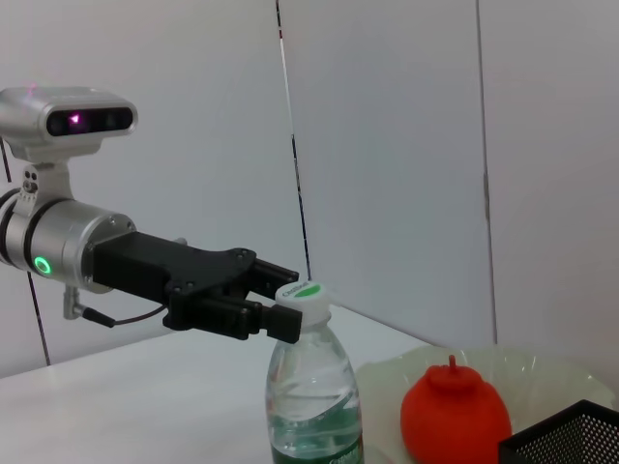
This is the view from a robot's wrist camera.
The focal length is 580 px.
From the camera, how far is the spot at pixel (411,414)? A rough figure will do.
47 centimeters
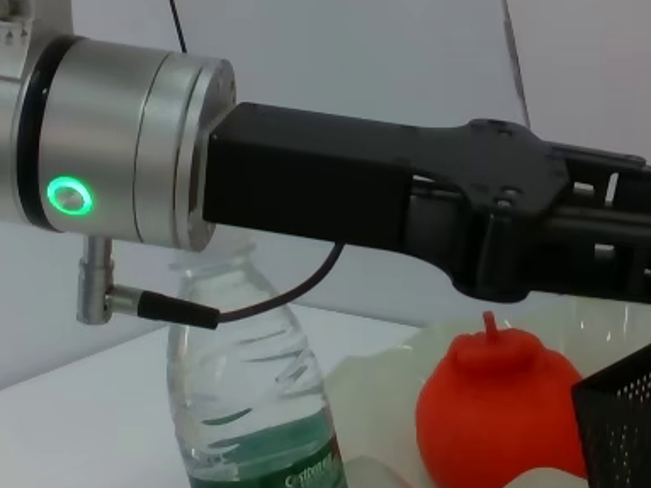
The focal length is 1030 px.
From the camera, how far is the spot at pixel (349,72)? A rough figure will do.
74 centimeters
